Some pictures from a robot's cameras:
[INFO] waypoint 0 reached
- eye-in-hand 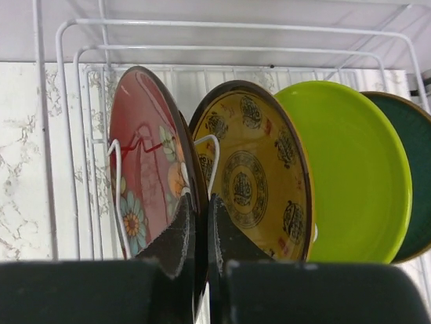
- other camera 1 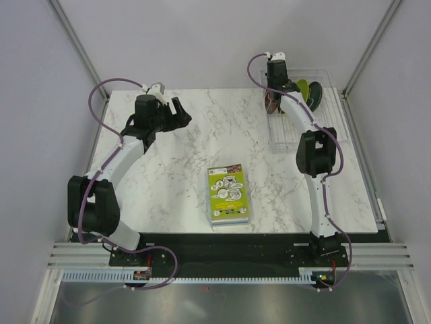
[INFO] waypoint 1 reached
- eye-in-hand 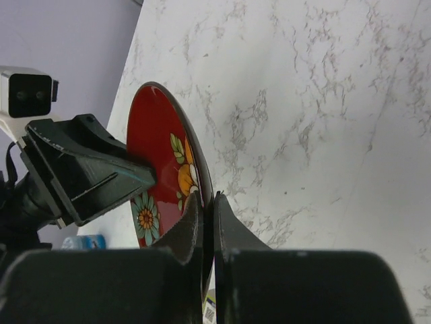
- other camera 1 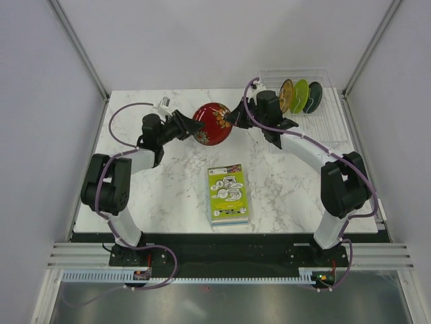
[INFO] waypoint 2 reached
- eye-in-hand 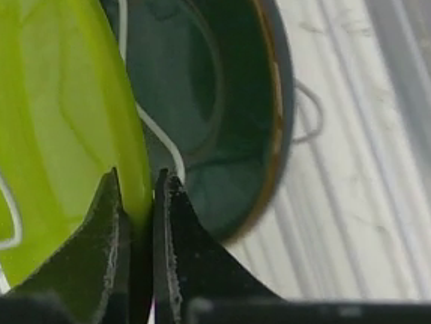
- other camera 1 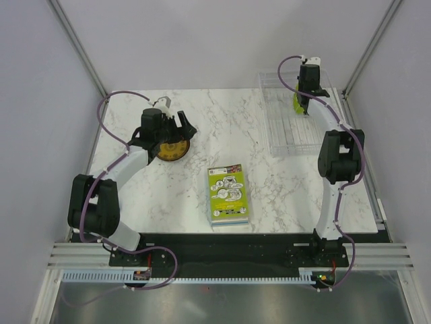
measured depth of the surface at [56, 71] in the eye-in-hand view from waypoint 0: 10.4 inches
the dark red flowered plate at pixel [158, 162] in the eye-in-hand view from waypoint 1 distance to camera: 7.9 inches
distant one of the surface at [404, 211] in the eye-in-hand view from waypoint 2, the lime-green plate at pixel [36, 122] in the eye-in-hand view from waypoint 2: the surface at [404, 211] in the eye-in-hand view from waypoint 2
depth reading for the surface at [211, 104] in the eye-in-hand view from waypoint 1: 17.0 inches
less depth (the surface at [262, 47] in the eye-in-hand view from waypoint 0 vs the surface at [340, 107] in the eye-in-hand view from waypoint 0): the surface at [340, 107] in the eye-in-hand view from waypoint 0
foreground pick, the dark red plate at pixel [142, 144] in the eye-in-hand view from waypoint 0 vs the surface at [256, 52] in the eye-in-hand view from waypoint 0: the dark red plate at pixel [142, 144] in the eye-in-hand view from waypoint 0
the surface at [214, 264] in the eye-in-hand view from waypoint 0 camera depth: 2.8 inches
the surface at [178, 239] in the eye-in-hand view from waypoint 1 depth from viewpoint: 3.3 inches
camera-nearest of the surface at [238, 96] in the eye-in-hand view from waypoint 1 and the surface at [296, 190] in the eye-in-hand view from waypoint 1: the surface at [296, 190] in the eye-in-hand view from waypoint 1
